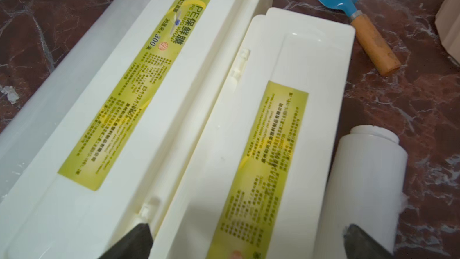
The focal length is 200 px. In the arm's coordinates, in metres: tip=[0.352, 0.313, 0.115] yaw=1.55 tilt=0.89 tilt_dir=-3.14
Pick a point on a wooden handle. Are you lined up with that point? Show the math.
Wooden handle: at (384, 59)
Spot straight below the gripper: (247, 230)
Offset right in the image ≈ 0.161 m
Offset up in the image ≈ 0.166 m
Image right, in the arm's axes = (cos(yaw), sin(yaw)) = (cos(1.55), sin(1.55)) = (0.021, 1.000)
Image up, in the arm's axes = (-sin(yaw), cos(yaw)) = (-1.000, 0.021)
Move = offset right × image right + offset up × image up = 0.161 × (0.021, 1.000) + 0.166 × (-1.000, 0.021) = (-0.163, 0.164) m
Target = tip + move = (0.352, 0.313) + (-0.163, 0.164) = (0.189, 0.477) m
Distance to move = √((-0.163)² + 0.164²) = 0.231 m
Lined up (within 0.02 m)? 0.231 ≥ 0.02, so no
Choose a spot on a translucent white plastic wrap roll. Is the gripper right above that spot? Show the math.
Translucent white plastic wrap roll: at (363, 198)
Spot straight below the gripper: (247, 230)
Offset right in the image ≈ 0.090 m
Offset up in the image ≈ 0.019 m
Image right, in the arm's axes = (cos(yaw), sin(yaw)) = (cos(1.55), sin(1.55)) = (0.021, 1.000)
Image up, in the arm's axes = (-sin(yaw), cos(yaw)) = (-1.000, 0.021)
Move = offset right × image right + offset up × image up = 0.090 × (0.021, 1.000) + 0.019 × (-1.000, 0.021) = (-0.017, 0.090) m
Target = tip + move = (0.352, 0.313) + (-0.017, 0.090) = (0.335, 0.403) m
Distance to move = √((-0.017)² + 0.090²) = 0.092 m
Lined up (within 0.02 m)? 0.092 ≥ 0.02, so no
